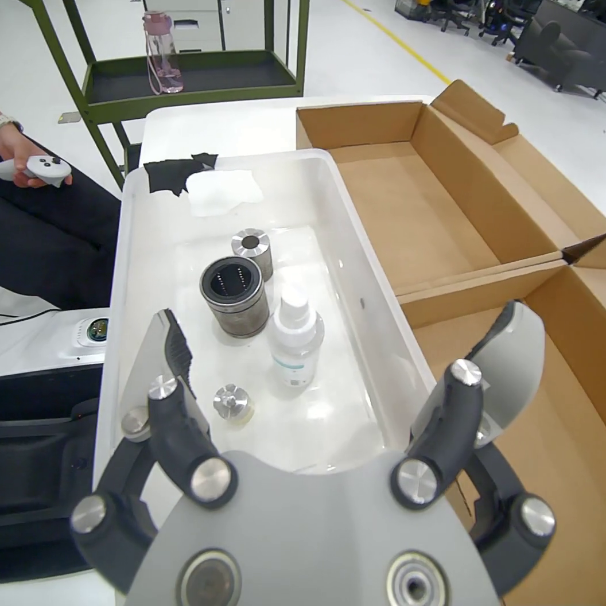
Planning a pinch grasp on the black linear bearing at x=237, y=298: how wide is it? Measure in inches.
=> 1.8 in.
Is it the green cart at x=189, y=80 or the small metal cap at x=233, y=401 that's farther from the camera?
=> The green cart.
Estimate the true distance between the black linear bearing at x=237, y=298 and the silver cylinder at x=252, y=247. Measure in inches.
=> 2.9 in.
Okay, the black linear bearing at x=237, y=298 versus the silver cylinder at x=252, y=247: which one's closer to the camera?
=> The black linear bearing.
